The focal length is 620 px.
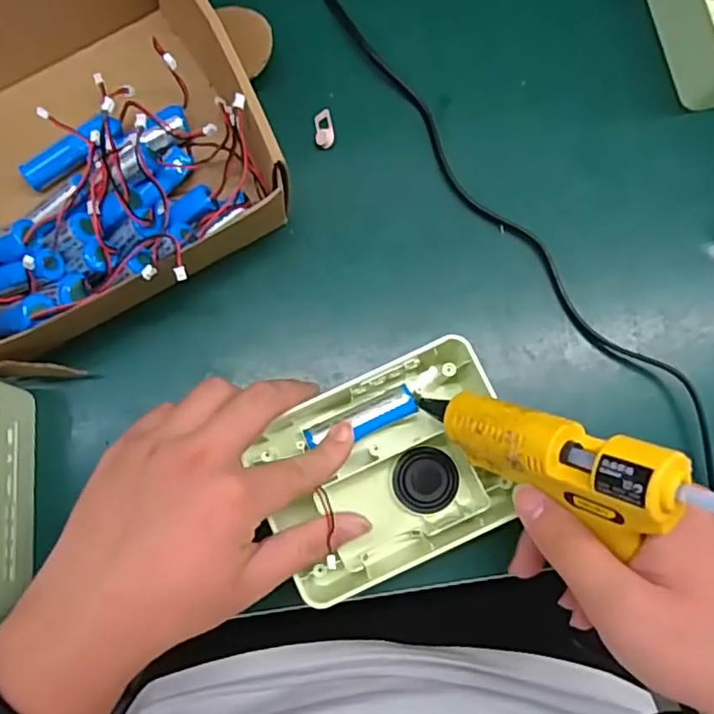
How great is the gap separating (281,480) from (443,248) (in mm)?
190

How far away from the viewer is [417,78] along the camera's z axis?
16.66 inches

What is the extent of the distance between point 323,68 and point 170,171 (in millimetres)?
126

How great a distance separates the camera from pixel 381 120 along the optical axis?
0.416 meters

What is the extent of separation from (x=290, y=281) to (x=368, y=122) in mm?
117

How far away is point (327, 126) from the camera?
1.348 ft

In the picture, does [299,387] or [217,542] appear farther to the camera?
[299,387]

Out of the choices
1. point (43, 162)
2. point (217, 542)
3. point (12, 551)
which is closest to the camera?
point (217, 542)

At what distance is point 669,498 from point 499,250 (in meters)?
0.201

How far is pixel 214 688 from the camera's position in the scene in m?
0.446

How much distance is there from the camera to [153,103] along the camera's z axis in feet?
1.349

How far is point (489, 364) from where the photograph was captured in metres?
0.394

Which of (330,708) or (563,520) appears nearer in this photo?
(563,520)

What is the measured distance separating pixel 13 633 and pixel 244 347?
0.206 m

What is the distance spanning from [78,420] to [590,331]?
0.329 metres

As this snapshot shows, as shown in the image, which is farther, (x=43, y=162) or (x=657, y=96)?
(x=657, y=96)

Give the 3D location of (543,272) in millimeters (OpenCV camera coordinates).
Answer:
(117, -52, 404)

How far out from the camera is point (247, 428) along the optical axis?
0.986 ft

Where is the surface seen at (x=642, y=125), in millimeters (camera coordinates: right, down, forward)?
(186, -151, 431)

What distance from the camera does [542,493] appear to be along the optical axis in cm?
30.3

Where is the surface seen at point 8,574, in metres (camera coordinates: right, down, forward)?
(-0.195, 0.122, 0.325)

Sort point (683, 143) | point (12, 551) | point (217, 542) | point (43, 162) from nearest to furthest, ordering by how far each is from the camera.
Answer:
point (217, 542) → point (12, 551) → point (43, 162) → point (683, 143)

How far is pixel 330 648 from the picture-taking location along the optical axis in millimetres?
434
